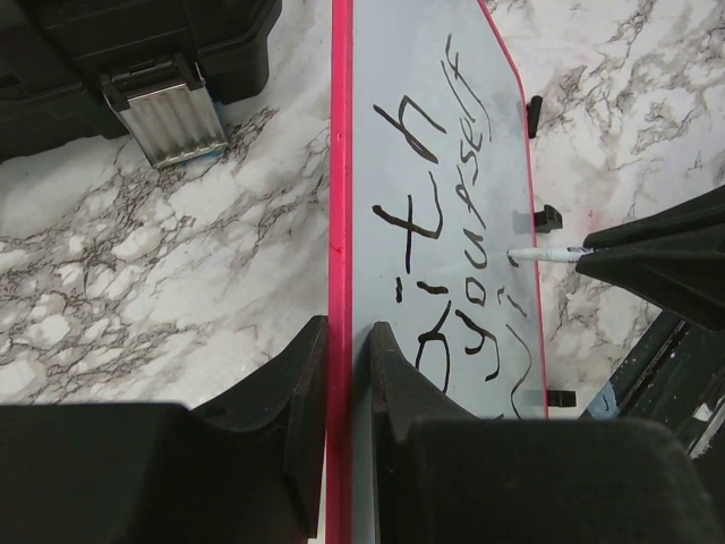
When the surface at (97, 145) and the surface at (136, 34) are compared by camera distance, the farther is the surface at (97, 145).
When the surface at (350, 220) and the surface at (551, 228) are compared by camera distance, the farther is the surface at (551, 228).
When the surface at (487, 298) and the surface at (159, 457) are compared by camera distance, the farther is the surface at (487, 298).
